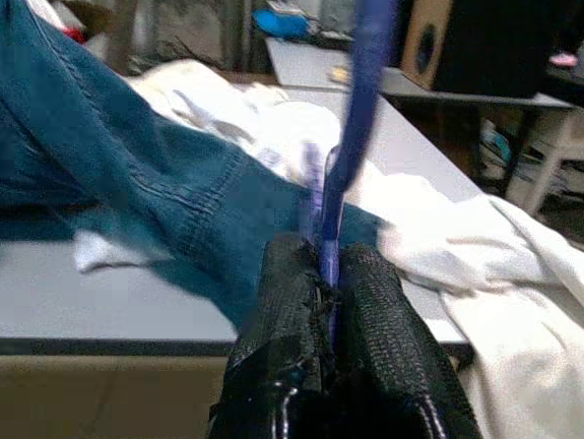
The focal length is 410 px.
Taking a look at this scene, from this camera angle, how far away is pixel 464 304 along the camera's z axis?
0.306 m

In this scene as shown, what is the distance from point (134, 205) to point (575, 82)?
1042mm

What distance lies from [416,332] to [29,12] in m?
0.310

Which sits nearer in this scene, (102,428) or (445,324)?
(445,324)

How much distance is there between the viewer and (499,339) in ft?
0.933

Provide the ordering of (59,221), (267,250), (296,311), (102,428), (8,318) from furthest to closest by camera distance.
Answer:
(102,428) → (59,221) → (8,318) → (267,250) → (296,311)

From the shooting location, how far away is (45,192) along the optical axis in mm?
307

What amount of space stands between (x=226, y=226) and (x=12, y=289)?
0.153 meters

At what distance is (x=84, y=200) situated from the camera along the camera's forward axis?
0.329 m

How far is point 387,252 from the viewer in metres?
0.334

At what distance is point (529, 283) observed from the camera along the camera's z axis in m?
0.312

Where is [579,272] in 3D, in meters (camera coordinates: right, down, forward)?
(0.200, 0.037, 0.286)

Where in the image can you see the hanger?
[358, 93]

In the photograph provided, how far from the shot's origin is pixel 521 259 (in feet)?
0.990

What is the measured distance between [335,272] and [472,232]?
0.265 meters

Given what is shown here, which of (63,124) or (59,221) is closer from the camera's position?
(63,124)

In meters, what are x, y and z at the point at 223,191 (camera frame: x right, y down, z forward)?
(-0.047, -0.019, 0.286)

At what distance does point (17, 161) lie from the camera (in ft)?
0.940
